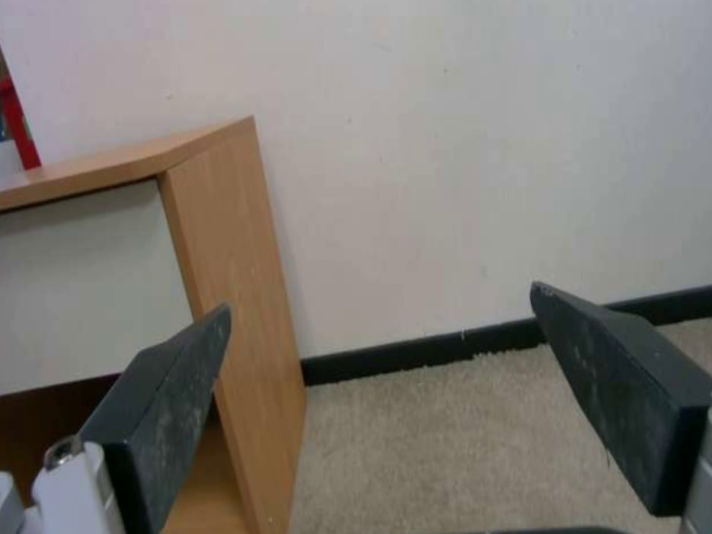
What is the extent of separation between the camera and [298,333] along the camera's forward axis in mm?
816

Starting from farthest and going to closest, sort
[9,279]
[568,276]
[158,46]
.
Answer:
[568,276] > [158,46] > [9,279]

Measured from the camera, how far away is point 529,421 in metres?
0.675

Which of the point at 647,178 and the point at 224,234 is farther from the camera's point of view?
the point at 647,178

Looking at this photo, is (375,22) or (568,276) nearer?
(375,22)

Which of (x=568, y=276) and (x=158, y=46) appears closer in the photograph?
(x=158, y=46)

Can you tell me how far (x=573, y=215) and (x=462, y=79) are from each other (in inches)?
12.79

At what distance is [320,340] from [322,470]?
0.766ft

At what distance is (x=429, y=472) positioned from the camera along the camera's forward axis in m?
0.620

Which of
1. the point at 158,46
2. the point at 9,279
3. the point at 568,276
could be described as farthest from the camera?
the point at 568,276

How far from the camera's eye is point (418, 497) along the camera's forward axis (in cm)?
58.5

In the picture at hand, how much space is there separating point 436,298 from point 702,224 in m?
0.571

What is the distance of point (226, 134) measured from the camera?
0.517 m

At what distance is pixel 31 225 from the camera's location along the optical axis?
368 millimetres

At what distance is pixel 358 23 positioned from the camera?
65.2 cm

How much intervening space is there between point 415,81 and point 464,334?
422 millimetres

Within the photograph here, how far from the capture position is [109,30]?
25.08 inches

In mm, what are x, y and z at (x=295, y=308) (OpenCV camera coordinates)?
(-129, 66, 801)

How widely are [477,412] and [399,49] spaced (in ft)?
1.723

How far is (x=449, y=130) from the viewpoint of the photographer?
0.711 m

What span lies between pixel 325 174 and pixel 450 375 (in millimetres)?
409

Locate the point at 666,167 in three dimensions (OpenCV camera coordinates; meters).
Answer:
(0.628, -0.151, 0.749)

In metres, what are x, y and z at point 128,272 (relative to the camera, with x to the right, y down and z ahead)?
(-0.239, 0.004, 0.387)
